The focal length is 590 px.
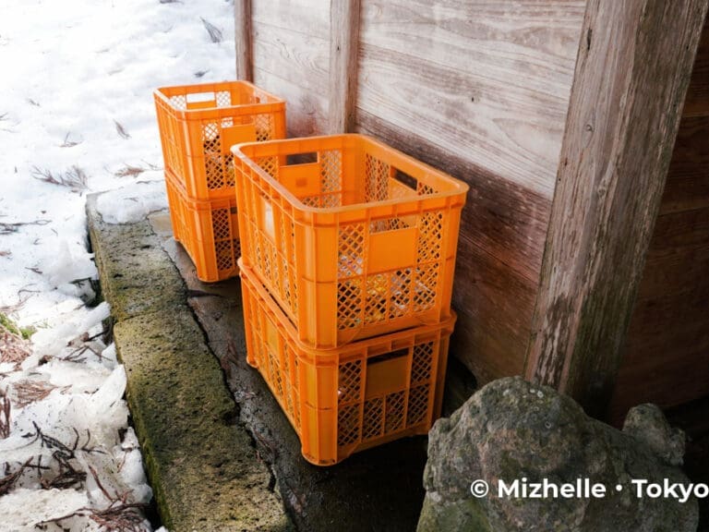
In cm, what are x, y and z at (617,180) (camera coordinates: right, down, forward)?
(81, -26, 182)

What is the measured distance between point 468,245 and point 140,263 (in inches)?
96.9

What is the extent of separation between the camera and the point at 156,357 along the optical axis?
3.07 m

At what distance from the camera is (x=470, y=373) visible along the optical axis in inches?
106

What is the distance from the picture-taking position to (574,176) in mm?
1883

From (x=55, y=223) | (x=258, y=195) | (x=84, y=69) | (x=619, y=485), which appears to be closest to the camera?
(x=619, y=485)

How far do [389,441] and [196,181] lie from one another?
1925 millimetres

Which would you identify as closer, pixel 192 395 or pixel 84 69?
pixel 192 395

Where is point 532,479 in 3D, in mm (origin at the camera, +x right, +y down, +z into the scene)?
(429, 516, 1432)

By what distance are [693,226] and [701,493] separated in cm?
106

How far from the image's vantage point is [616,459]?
1.49 m

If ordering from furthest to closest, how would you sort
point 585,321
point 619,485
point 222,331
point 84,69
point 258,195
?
1. point 84,69
2. point 222,331
3. point 258,195
4. point 585,321
5. point 619,485

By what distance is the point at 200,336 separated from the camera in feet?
10.8

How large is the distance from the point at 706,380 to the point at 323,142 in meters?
2.05

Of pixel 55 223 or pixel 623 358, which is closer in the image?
pixel 623 358

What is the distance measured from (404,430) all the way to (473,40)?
64.7 inches

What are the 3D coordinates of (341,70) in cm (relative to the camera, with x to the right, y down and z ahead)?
(-8, -109, 332)

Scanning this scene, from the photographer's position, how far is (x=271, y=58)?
14.8 ft

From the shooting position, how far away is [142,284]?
3783 mm

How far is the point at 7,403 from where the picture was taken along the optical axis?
285 centimetres

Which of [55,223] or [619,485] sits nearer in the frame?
[619,485]

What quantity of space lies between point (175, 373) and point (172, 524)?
935 millimetres

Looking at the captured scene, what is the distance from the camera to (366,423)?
251 cm
